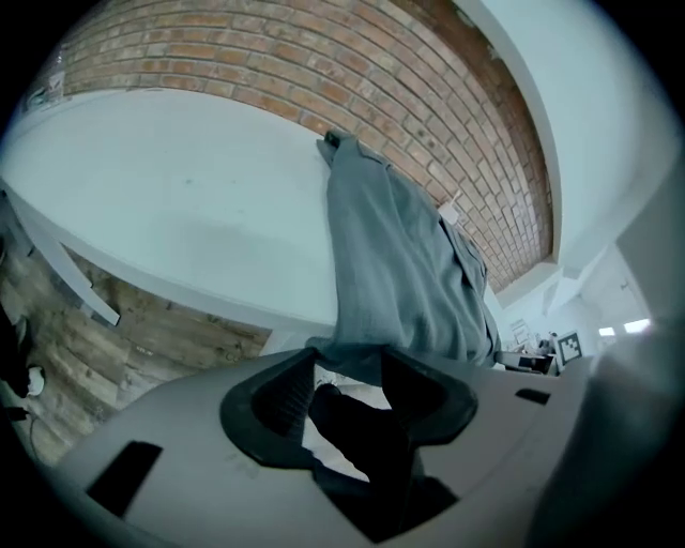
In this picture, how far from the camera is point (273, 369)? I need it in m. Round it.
0.06
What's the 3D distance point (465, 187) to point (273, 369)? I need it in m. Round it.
0.89
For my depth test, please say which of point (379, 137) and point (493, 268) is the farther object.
point (493, 268)
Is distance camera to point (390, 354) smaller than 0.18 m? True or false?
true
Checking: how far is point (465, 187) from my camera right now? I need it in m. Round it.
0.59
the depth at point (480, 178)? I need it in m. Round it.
0.55
